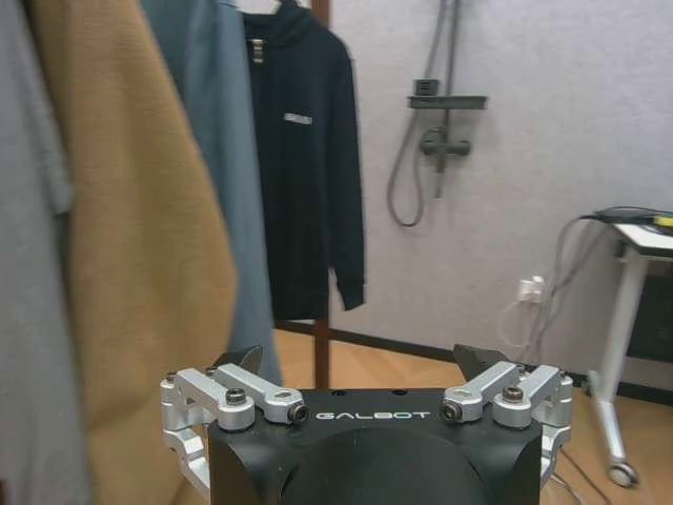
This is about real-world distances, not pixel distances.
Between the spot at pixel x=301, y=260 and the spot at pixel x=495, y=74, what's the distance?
Estimated: 109.5cm.
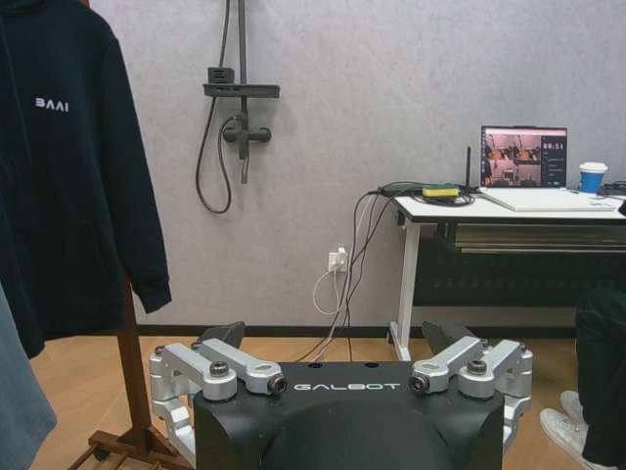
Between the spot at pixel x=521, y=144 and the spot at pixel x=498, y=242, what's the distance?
Estimated: 43.1cm.
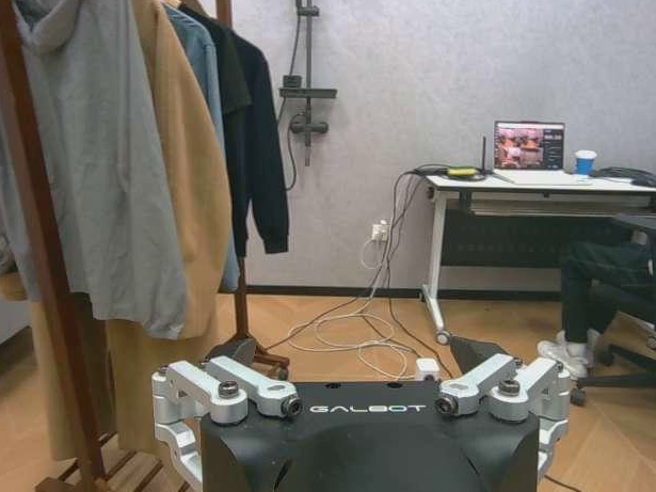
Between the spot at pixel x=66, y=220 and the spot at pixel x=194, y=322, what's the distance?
Estimated: 33.2cm.
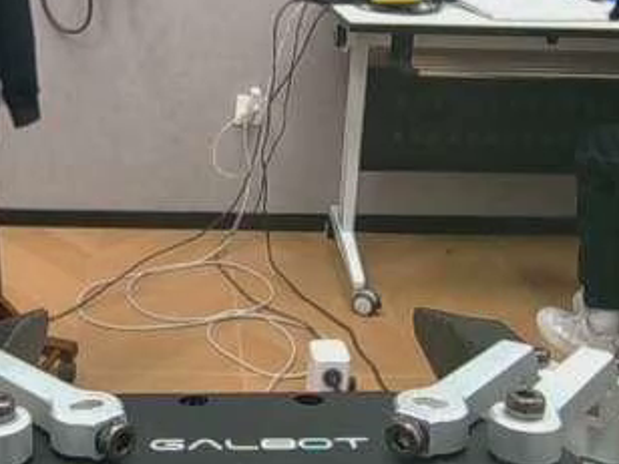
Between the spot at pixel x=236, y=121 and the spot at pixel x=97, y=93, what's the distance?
Estimated: 41.5cm.
